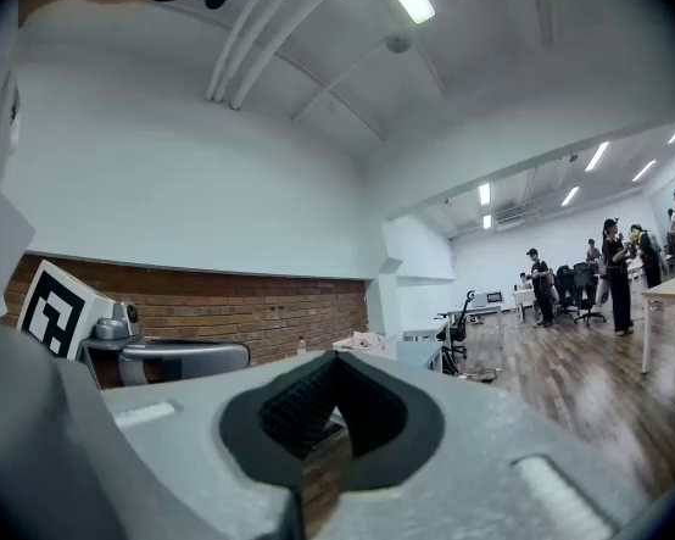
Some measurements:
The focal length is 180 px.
1. Nearer to camera: the surface at [268, 189], or the surface at [497, 338]?
The surface at [268, 189].
2. Distance of the surface at [345, 270] from camera < 0.89 metres? (yes/no)
No.
3. In terms of distance to the camera, which is greater: the surface at [362, 274] or the surface at [428, 245]?
The surface at [428, 245].
4. I'd like the distance from the camera to the surface at [391, 228].
~2.13 metres.
